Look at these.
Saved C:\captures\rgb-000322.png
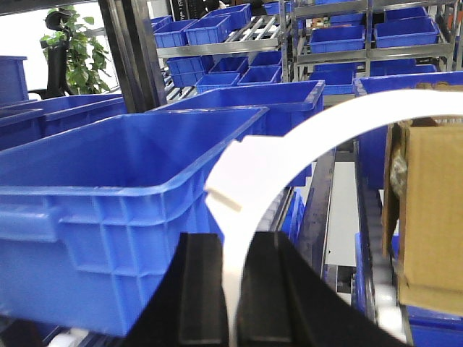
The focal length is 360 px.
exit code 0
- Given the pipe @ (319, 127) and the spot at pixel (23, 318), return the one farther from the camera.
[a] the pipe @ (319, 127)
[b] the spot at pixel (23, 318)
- b
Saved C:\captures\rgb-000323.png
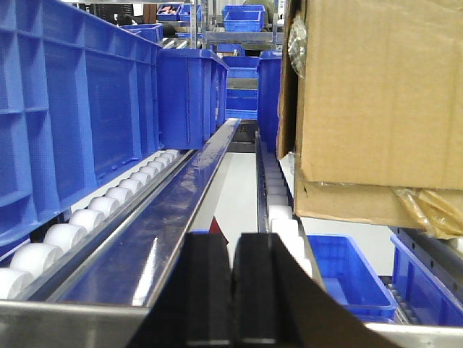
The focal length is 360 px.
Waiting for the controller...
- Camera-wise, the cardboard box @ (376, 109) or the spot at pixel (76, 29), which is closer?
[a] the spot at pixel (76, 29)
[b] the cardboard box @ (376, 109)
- b
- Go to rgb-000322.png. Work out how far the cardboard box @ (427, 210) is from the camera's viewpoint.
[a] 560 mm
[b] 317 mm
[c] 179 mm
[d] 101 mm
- b
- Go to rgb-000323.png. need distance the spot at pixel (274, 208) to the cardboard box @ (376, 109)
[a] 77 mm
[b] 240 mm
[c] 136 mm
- c
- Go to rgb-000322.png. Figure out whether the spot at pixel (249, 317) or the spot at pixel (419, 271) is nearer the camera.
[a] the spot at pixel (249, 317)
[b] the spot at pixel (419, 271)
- a
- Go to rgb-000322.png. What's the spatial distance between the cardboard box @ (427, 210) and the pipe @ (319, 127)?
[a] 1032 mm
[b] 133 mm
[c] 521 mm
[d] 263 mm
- d
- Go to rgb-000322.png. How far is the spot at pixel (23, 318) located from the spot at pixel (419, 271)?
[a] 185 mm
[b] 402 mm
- b
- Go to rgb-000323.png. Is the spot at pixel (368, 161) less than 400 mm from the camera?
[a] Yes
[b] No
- a
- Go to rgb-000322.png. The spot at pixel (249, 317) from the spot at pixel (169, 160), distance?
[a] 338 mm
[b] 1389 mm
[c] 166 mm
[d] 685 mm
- d
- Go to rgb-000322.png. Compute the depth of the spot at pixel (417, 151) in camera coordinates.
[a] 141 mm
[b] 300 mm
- b
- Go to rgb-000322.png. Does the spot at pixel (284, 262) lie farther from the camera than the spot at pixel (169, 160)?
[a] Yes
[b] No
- b
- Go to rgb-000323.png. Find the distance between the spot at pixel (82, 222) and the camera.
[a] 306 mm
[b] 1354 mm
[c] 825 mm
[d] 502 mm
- a
